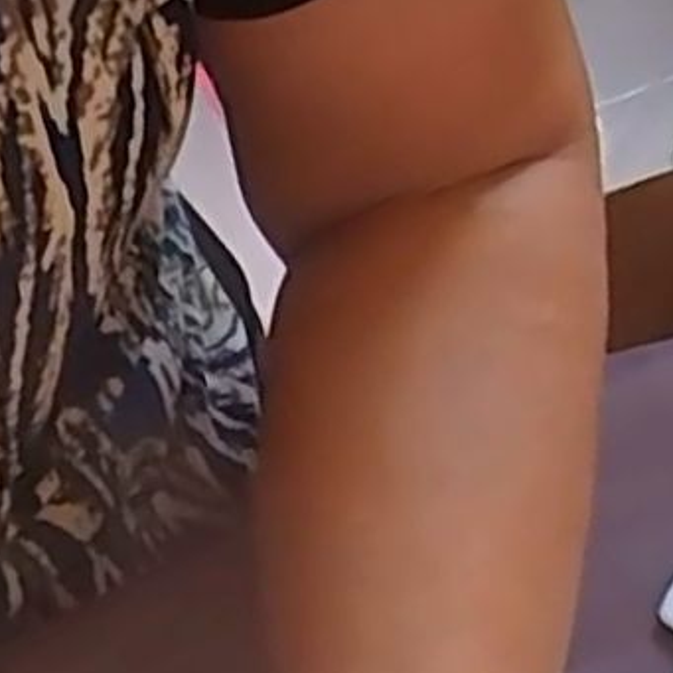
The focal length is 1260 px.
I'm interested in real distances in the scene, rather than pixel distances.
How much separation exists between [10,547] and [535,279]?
0.140 metres

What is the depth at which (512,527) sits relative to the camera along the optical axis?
10.11 inches

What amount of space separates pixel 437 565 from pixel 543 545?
0.028 meters

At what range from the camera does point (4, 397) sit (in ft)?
0.759

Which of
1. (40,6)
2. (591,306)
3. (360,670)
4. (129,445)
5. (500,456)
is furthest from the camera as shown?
(129,445)

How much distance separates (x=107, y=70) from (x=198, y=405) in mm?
172

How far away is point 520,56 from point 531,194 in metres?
0.032

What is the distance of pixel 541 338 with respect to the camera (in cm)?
28.1

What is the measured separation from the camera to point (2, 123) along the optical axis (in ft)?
0.630

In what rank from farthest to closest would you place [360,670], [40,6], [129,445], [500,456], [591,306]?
[129,445]
[591,306]
[500,456]
[360,670]
[40,6]

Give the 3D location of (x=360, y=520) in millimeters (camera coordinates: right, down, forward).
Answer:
(5, 36, 250)

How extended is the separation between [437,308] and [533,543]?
0.054 m

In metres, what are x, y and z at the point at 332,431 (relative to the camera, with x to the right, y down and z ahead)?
(-0.001, 0.020, 0.270)

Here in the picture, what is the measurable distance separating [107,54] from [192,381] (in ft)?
0.560

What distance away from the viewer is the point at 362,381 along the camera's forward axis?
0.270 m

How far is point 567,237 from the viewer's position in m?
0.296

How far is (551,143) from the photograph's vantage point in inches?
11.86

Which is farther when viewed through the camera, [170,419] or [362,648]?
[170,419]

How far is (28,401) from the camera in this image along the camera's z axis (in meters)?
0.239

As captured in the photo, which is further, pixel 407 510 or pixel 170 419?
pixel 170 419

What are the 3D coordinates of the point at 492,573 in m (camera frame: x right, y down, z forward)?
(0.031, 0.047, 0.249)

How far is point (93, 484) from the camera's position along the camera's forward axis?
1.044 ft

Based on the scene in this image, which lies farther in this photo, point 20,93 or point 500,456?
point 500,456
